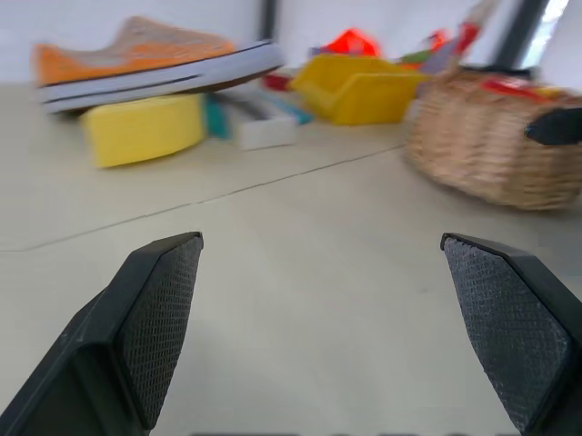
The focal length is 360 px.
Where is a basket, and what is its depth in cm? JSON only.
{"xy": [469, 143], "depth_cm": 35.3}
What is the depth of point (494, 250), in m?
0.079
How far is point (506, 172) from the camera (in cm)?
34.0
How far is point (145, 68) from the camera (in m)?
0.382
